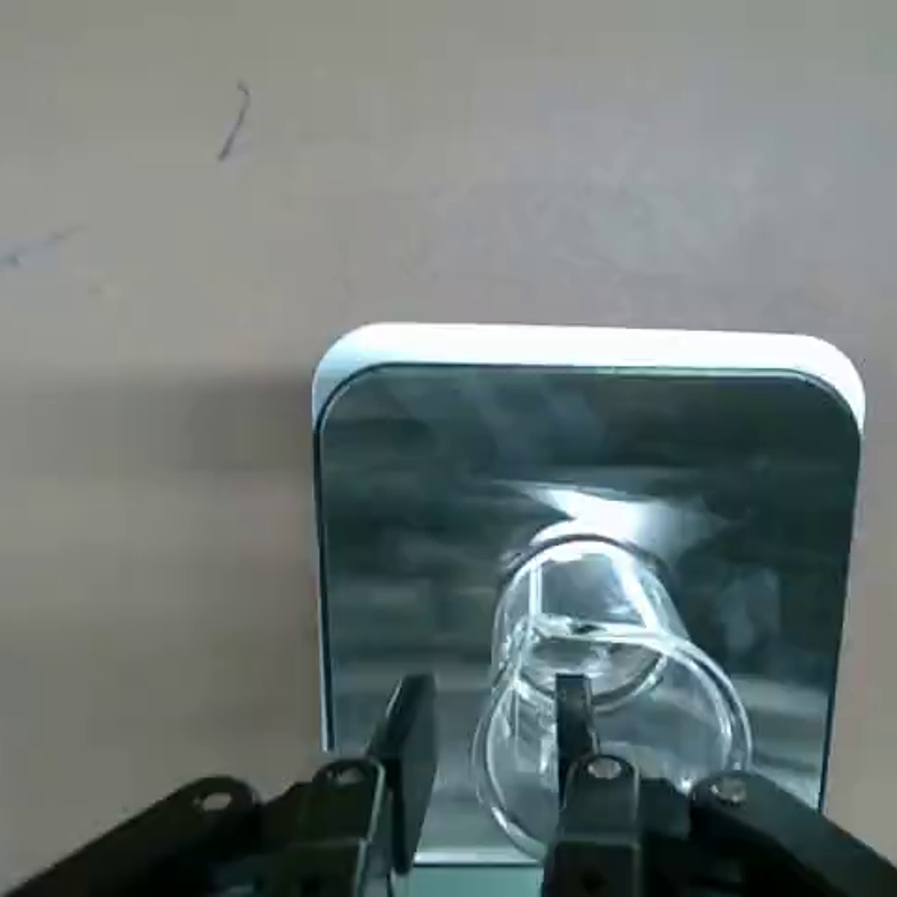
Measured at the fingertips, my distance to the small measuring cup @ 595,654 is 1 inch.
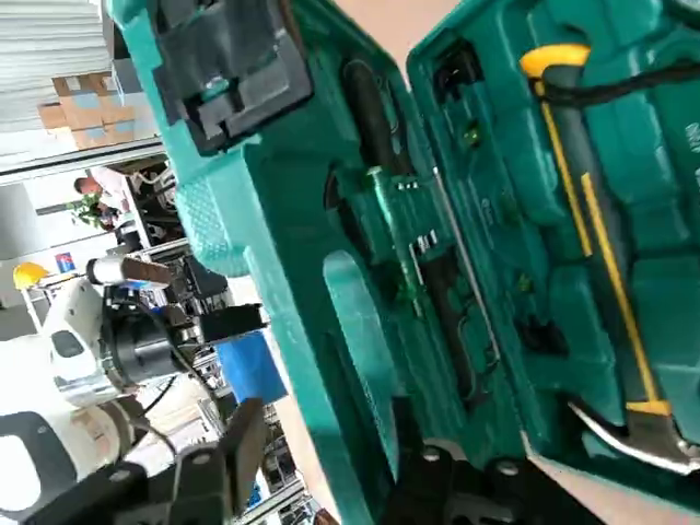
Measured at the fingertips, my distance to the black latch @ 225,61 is 5 inches.
